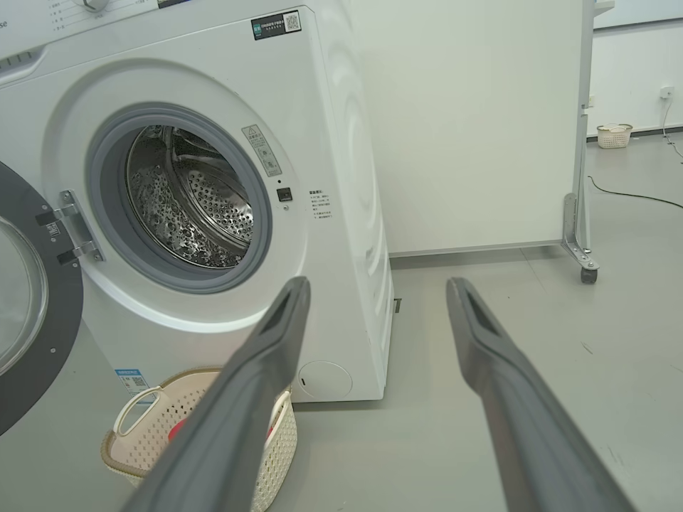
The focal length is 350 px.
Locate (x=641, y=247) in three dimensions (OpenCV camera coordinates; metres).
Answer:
(0.928, -0.025, 0.999)

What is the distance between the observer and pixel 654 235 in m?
1.05

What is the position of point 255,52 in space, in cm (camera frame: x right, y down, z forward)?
(-10.4, -24.7, 42.6)

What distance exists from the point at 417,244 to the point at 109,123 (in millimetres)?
839

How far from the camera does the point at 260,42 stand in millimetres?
420

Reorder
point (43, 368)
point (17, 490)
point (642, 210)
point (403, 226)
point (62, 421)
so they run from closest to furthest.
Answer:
point (43, 368) → point (17, 490) → point (62, 421) → point (403, 226) → point (642, 210)

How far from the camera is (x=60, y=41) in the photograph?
46.0 cm

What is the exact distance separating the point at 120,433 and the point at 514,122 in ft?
3.49

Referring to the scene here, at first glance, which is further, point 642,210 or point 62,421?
point 642,210

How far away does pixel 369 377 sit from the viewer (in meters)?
0.63

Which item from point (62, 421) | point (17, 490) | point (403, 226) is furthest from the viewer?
point (403, 226)

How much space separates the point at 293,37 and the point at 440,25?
0.58 meters

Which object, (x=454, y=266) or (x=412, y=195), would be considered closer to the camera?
(x=412, y=195)

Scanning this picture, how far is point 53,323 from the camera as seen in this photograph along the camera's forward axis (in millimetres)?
534

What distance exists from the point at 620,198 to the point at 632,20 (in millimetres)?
1601

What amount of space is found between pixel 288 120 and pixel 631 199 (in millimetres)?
1561

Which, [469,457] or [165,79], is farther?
[469,457]

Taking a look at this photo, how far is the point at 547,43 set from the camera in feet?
2.56

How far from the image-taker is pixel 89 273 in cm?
62.2

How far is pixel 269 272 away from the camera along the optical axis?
578 millimetres

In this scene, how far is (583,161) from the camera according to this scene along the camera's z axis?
888mm

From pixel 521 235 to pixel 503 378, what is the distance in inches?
42.70

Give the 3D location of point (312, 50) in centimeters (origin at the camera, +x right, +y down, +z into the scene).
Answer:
(-3.4, -24.6, 41.6)
